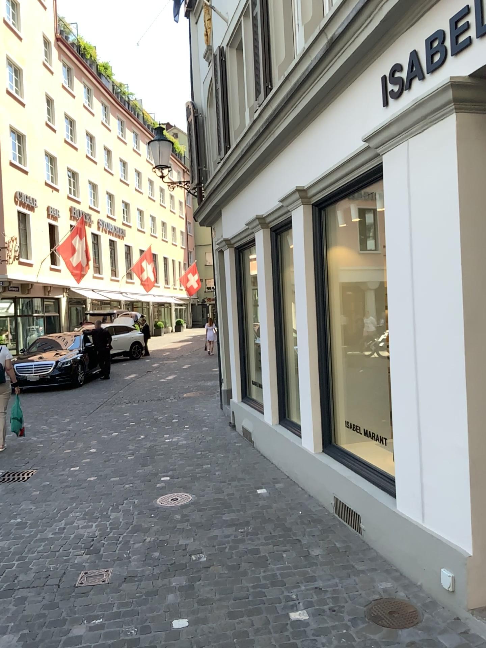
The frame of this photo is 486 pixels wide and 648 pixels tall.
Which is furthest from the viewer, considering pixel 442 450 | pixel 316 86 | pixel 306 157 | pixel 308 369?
pixel 308 369

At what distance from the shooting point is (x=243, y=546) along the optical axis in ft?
12.4

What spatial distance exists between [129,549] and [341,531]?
1.54 metres

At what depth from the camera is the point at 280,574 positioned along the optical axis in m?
3.34

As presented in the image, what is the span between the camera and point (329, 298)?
4797 mm

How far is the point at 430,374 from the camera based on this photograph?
9.76 feet

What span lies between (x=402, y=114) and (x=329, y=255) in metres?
1.92

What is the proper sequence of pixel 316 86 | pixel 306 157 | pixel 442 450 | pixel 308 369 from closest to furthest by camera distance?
pixel 442 450
pixel 316 86
pixel 306 157
pixel 308 369

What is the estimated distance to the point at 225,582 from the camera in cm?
330

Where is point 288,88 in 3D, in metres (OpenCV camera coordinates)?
(0.36, -1.89, 4.38)

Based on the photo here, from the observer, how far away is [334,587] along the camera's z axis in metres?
3.15

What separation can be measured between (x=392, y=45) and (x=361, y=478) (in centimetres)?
281

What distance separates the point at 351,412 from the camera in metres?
4.87

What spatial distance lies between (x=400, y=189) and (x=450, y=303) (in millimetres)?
762

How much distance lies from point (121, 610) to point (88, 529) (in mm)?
1341

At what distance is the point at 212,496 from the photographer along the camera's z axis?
489 centimetres

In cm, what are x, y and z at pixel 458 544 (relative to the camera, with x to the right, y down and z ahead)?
(108, 112, 273)

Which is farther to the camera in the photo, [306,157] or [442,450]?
[306,157]

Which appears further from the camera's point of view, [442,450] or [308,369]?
[308,369]

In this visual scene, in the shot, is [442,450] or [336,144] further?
[336,144]

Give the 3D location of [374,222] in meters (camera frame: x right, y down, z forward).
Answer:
(1.14, -0.87, 4.74)

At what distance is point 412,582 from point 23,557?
2.69 metres

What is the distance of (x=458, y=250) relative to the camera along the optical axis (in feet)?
8.71
